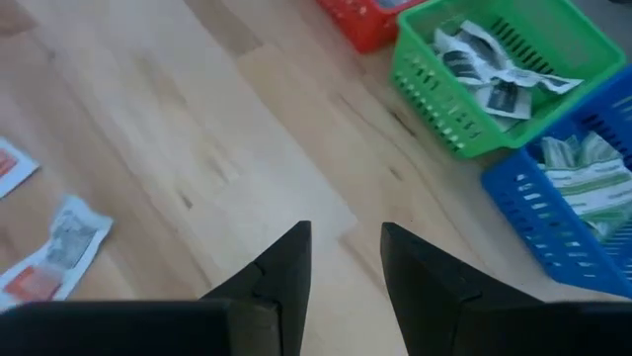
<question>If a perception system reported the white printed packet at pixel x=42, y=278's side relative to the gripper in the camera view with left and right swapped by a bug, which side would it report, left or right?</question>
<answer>Right</answer>
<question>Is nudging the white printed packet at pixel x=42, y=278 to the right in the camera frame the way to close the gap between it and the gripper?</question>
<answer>Yes</answer>
